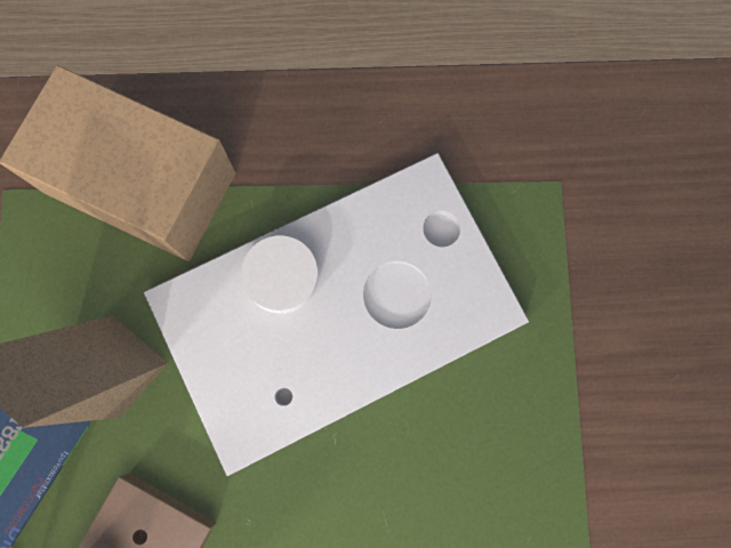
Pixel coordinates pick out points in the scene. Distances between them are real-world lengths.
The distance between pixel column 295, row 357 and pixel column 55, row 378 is 13 cm.
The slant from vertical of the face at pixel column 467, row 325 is 90°.
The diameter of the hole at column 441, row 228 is 2 cm.
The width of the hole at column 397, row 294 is 4 cm.
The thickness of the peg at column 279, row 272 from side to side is 4 cm.
